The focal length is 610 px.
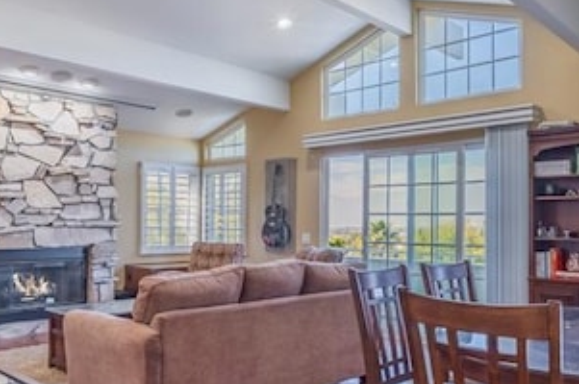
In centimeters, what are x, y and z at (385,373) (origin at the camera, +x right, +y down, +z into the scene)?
(43, 81, 267)

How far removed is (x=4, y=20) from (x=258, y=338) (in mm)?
3553

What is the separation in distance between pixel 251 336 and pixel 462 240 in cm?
299

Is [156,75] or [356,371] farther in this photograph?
[156,75]

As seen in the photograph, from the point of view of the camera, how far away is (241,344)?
3492 millimetres

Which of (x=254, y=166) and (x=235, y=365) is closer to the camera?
(x=235, y=365)

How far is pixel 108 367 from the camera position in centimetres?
339

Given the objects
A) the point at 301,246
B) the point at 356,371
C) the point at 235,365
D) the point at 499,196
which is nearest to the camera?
the point at 235,365

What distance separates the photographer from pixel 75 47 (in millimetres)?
5679

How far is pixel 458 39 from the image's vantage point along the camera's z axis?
6.00 meters

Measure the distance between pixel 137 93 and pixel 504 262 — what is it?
4371 mm

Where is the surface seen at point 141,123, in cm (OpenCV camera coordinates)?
(-190, -87, 802)

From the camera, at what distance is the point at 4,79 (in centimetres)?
628

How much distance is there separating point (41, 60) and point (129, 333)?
10.9ft

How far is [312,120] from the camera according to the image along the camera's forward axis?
739cm

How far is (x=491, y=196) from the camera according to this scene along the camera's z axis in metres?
5.37

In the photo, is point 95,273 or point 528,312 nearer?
point 528,312

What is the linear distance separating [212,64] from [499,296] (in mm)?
3897

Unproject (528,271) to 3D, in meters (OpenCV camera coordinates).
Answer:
(2.01, 0.68, 5.03)

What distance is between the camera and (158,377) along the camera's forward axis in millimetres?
3134

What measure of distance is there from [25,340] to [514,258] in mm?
4789

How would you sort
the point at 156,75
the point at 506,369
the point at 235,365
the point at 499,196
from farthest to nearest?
the point at 156,75 > the point at 499,196 > the point at 235,365 > the point at 506,369

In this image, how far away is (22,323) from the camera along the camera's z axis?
6.48 m
